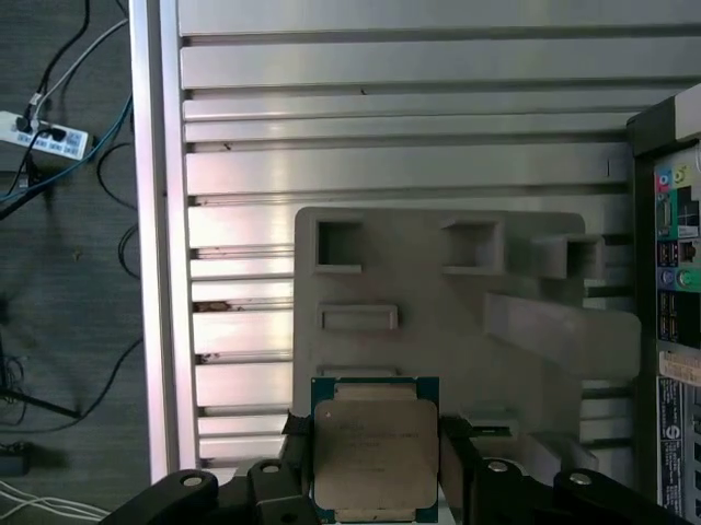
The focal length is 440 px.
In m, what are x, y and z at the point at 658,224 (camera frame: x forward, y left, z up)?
(0.308, -0.223, 0.032)

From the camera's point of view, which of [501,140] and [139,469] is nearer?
[501,140]

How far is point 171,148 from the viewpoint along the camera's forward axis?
321mm

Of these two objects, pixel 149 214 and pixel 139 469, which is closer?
pixel 149 214

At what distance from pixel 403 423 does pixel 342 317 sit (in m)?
0.163

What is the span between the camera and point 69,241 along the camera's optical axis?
1.131 m

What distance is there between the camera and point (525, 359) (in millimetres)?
325

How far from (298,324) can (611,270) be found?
243mm

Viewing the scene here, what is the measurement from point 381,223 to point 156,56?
209 mm

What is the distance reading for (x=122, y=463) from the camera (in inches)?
45.56

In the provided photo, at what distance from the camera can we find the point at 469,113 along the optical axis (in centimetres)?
32.9

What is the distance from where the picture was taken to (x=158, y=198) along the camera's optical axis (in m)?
0.322

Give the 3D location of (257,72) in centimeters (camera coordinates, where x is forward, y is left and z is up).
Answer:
(32.3, 6.8, 14.7)

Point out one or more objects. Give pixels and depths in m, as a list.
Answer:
- cpu (375, 443): 0.147 m
- grey tray (439, 306): 0.322 m

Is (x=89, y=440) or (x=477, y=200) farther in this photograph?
(x=89, y=440)

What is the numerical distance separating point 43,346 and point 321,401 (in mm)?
1287

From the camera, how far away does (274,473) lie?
4.31 inches

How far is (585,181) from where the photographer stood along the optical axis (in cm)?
32.9
